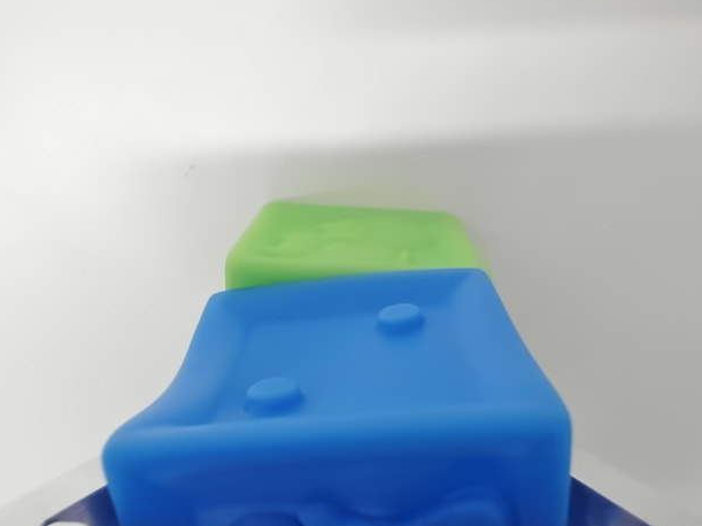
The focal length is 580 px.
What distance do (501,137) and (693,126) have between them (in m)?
0.051

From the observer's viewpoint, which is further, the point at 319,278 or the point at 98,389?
the point at 98,389

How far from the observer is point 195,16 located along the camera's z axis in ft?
0.487

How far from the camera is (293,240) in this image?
0.428 ft

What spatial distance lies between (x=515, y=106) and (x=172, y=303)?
11.1 centimetres

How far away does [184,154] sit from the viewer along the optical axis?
15.9 cm

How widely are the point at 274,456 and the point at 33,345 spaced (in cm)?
13.4

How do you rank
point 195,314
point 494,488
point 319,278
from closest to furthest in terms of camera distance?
1. point 494,488
2. point 319,278
3. point 195,314

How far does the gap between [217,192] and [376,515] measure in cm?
10.7

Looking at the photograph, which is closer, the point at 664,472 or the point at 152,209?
the point at 152,209

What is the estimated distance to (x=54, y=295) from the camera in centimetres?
17.2

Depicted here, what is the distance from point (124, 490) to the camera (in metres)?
0.076

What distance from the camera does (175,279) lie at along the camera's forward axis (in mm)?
169

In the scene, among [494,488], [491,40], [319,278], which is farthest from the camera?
[491,40]

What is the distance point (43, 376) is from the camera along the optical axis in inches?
7.07

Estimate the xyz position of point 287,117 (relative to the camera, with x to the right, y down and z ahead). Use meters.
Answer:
(-0.017, -0.039, 0.155)

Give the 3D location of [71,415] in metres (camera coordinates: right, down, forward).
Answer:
(-0.086, 0.047, 0.183)

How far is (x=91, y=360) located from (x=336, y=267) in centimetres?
10.2

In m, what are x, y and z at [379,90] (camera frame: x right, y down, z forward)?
(0.008, -0.045, 0.152)

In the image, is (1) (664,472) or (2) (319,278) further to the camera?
(1) (664,472)

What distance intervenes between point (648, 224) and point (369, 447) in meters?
0.124

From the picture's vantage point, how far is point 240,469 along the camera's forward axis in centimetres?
7.4

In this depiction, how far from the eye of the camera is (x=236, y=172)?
16.0 centimetres
